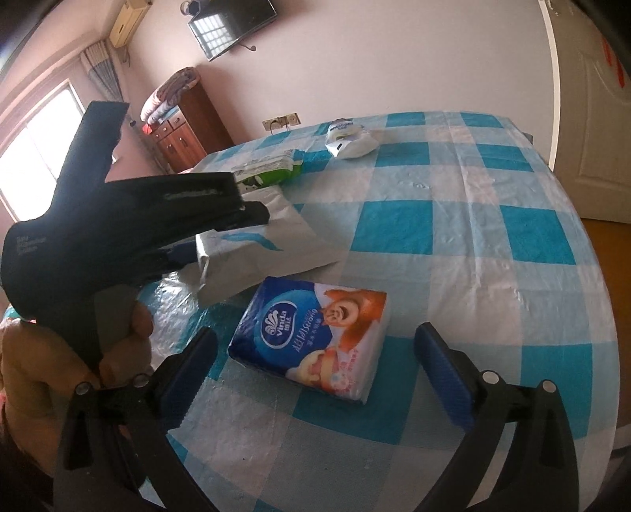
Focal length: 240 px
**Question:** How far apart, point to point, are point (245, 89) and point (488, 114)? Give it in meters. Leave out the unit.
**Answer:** 1.744

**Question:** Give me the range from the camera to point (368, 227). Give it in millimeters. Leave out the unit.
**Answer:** 174

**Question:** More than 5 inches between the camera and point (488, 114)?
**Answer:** yes

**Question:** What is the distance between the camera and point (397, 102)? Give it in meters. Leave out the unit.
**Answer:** 1.061

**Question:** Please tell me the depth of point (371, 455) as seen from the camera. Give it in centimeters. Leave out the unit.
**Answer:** 8.3

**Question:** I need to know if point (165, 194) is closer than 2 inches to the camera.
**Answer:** no

